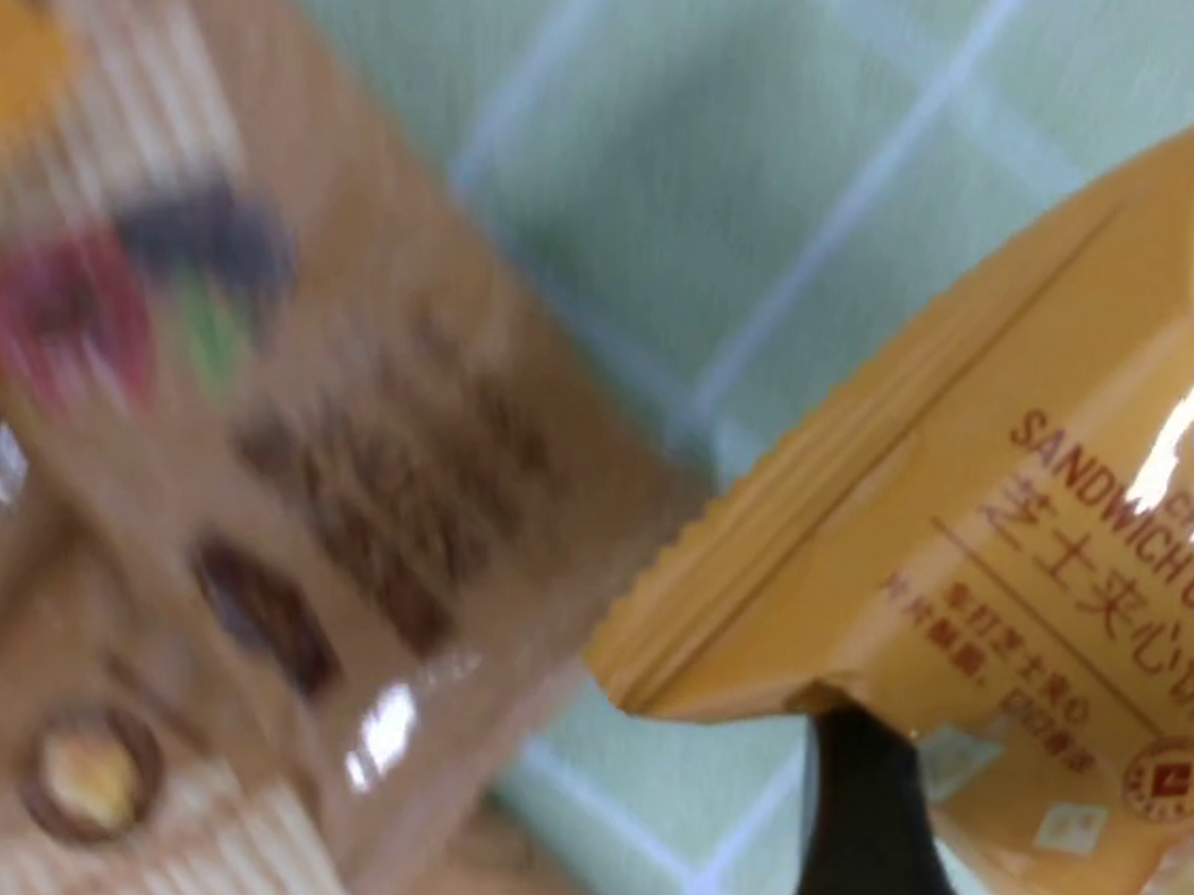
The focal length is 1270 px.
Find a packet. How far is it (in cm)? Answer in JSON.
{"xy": [341, 458], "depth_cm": 14.7}
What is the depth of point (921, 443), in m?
0.111
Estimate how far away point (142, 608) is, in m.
0.157
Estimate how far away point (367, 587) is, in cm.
14.8
